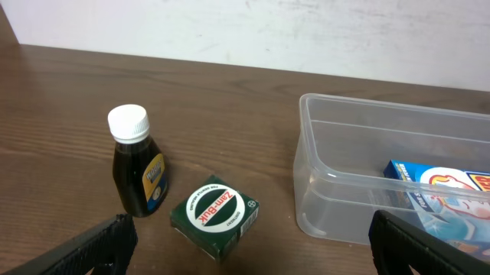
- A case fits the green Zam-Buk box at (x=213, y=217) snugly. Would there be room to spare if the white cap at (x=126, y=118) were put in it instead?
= yes
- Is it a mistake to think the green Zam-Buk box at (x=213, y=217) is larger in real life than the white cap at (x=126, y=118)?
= no
